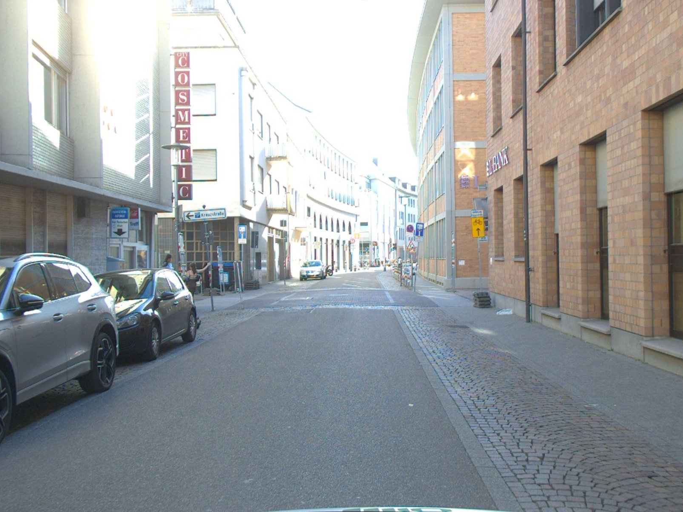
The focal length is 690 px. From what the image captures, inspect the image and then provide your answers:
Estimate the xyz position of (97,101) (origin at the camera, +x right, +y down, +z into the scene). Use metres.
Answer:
(-5.84, -3.52, 16.64)

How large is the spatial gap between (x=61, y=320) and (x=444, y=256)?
1201 inches

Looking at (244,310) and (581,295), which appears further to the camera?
(244,310)

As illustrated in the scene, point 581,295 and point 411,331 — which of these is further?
point 411,331

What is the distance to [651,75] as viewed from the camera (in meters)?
9.61

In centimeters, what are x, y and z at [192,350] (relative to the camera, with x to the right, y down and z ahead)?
(-267, 162, 1243)

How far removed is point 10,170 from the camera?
481 inches

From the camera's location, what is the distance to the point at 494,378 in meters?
9.04

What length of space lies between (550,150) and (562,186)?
3.96 ft

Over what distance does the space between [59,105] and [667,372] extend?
13.6 meters

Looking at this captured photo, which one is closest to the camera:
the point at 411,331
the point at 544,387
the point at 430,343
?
the point at 544,387

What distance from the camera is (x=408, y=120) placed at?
63475mm

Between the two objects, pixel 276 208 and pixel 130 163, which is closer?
pixel 130 163

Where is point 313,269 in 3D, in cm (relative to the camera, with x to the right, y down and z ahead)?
(-206, 98, 5140)

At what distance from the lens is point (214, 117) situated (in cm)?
3451

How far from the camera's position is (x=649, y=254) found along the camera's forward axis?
9.92m

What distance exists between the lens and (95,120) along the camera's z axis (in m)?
16.6

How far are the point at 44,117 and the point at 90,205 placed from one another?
2.21 m

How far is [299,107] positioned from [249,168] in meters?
36.9

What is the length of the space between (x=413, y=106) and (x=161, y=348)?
47.7 meters

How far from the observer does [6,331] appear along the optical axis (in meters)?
6.17

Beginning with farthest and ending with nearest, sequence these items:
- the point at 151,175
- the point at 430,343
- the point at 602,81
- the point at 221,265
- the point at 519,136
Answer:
the point at 221,265 → the point at 151,175 → the point at 519,136 → the point at 430,343 → the point at 602,81

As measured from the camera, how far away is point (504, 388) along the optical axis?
328 inches
